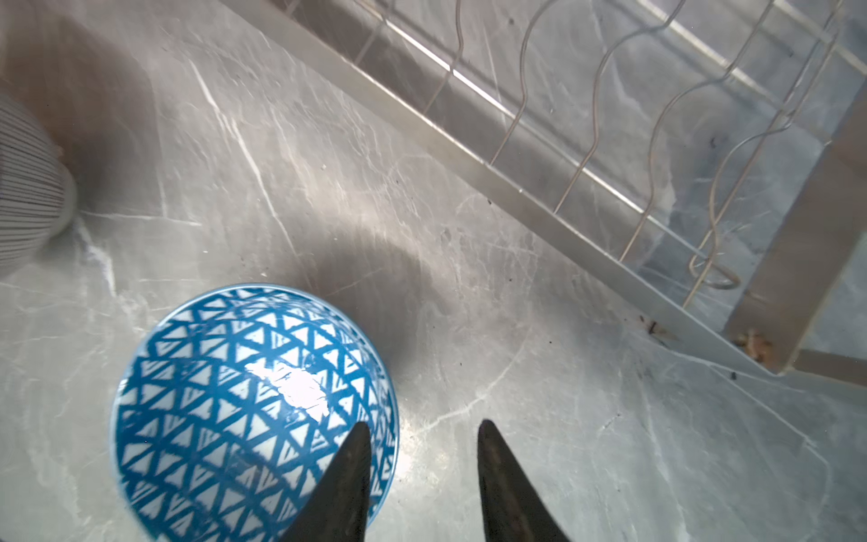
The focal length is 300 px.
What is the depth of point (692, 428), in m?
0.19
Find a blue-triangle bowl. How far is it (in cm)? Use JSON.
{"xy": [235, 399], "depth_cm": 15.0}
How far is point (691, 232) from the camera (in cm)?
19.3
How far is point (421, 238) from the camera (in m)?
0.19
